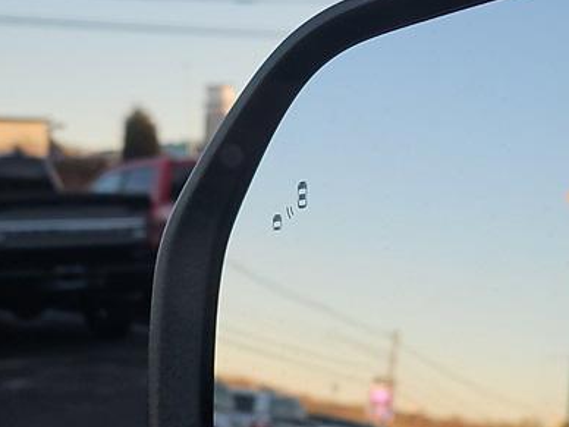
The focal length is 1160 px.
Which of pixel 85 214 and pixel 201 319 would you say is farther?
pixel 85 214

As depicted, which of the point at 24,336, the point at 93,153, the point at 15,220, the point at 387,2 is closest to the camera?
the point at 387,2

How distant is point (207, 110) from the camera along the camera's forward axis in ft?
32.4

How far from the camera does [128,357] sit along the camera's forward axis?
11.1 m

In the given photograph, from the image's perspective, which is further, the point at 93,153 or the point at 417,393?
the point at 93,153

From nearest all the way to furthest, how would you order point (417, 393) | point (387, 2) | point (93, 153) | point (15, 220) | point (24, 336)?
point (387, 2) < point (417, 393) < point (15, 220) < point (24, 336) < point (93, 153)

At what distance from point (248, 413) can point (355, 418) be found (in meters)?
0.47

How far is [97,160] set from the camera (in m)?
32.0

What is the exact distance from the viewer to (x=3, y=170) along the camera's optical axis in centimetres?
1328

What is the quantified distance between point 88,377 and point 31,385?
20.7 inches

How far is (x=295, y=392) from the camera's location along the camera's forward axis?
3.01 metres

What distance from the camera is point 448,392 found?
2416 mm

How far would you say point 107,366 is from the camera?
10590 millimetres

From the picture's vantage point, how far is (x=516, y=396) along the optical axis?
2230 mm

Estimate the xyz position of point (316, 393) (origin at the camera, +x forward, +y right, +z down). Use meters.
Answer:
(2.90, 0.08, 0.45)

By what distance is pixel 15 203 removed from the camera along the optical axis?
10880 mm

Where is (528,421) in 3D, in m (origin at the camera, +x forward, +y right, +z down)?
(2.33, 0.49, 0.42)

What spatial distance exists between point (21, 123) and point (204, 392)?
2338cm

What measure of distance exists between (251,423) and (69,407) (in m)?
5.54

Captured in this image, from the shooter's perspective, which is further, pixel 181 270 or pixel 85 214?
pixel 85 214

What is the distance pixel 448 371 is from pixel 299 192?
1.85 feet

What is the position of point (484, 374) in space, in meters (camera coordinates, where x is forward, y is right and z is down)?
(2.20, 0.38, 0.31)

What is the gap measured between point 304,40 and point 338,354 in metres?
0.95
